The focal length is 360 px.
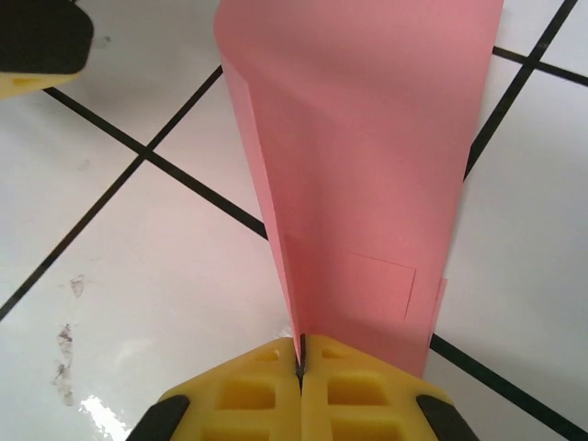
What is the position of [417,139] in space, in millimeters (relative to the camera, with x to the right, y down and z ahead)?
(40, -28, 118)

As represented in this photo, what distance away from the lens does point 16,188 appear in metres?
0.14

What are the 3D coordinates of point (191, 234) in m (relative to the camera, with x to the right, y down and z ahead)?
(-0.034, 0.003, 0.122)

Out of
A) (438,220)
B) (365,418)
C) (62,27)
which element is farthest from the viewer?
(438,220)

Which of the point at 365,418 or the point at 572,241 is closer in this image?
the point at 365,418

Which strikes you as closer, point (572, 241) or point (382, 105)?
point (572, 241)

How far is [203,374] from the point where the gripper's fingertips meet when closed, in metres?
0.03

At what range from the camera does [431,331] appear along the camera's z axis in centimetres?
9.9

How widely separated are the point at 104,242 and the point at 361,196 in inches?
3.52

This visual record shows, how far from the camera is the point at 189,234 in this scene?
12.2 centimetres

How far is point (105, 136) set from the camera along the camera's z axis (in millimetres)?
144

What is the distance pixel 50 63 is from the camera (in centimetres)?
8.7

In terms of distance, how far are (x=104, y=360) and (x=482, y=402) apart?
10.8 centimetres

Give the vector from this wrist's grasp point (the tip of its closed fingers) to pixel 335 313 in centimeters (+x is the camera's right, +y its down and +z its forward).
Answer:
(1.0, -0.9, 1.1)

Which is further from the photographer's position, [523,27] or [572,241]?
[523,27]

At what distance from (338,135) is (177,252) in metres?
0.07

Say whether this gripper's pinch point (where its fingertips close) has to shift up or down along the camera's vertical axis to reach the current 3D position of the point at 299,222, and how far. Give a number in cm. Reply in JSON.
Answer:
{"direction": "up", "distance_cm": 3.5}

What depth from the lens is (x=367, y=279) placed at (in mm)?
106

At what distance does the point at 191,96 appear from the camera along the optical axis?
0.473ft

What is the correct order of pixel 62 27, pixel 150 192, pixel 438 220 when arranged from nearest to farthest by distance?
1. pixel 62 27
2. pixel 438 220
3. pixel 150 192

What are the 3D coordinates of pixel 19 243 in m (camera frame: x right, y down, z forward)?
(-0.100, 0.007, 0.131)

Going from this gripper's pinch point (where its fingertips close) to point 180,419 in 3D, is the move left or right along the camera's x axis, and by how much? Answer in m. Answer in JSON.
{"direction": "left", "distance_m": 0.020}

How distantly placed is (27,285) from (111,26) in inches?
4.81

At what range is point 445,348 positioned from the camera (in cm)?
9.7

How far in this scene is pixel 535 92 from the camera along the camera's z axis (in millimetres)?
121

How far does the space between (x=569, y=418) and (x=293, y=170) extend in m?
0.10
